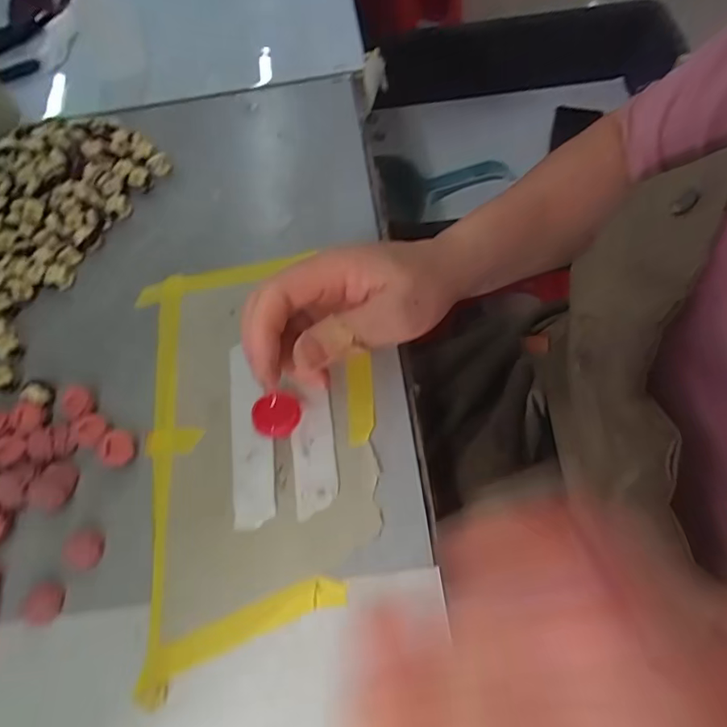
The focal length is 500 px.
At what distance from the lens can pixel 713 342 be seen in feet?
0.713

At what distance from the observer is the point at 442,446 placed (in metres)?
0.409

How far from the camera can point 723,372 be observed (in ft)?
0.703

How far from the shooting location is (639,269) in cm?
25.0

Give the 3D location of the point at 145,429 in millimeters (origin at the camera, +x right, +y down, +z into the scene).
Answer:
(-133, 40, 307)

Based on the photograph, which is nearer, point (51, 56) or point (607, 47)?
point (51, 56)

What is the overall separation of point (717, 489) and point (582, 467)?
3.86 inches

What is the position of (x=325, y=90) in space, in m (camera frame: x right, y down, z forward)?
(-0.033, -0.233, 0.430)

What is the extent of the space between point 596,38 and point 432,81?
262 mm

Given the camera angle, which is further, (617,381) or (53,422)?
(53,422)

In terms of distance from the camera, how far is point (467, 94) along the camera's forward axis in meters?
0.833

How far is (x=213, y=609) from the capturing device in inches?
10.12

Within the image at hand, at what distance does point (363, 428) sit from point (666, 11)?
87.7 cm

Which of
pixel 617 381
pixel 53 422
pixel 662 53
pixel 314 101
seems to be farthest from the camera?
pixel 662 53

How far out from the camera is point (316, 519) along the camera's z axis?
0.902 feet

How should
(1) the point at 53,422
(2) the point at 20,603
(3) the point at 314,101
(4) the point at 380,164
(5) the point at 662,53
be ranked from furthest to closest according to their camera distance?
(5) the point at 662,53 > (4) the point at 380,164 > (3) the point at 314,101 > (1) the point at 53,422 > (2) the point at 20,603

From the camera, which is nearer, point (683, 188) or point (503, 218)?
point (683, 188)

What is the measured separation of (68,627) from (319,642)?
0.435 feet

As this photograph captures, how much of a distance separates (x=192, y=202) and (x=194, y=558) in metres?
0.270

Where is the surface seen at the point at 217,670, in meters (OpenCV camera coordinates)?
(-0.071, 0.149, 0.245)

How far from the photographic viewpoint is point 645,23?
2.548 ft

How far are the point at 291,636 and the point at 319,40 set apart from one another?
3.754ft

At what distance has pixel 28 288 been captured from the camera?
0.352 metres
